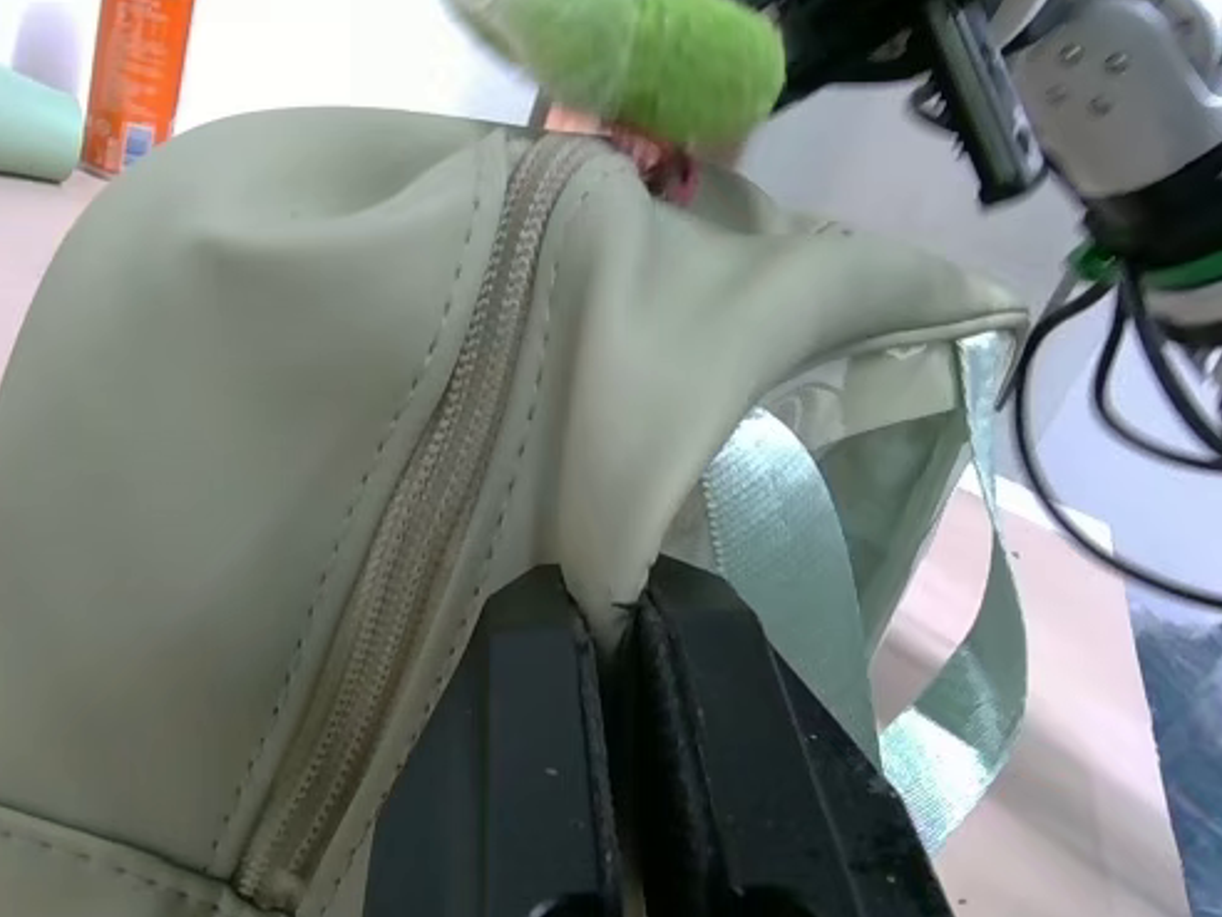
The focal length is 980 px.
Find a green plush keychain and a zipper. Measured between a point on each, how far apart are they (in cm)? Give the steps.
Green plush keychain: pixel (671, 60), depth ≈ 11.8 cm
Zipper: pixel (423, 525), depth ≈ 10.1 cm
Difference in the image plane ≈ 6.3 cm
Depth difference = 11.8 - 10.1 = 1.7 cm
Straight-line distance = √(difference in the image plane² + depth difference²) = √(6.3² + 1.7²) = 6.5 cm
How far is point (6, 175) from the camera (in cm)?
59.3
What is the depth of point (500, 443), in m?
0.099
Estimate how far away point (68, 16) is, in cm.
67.0
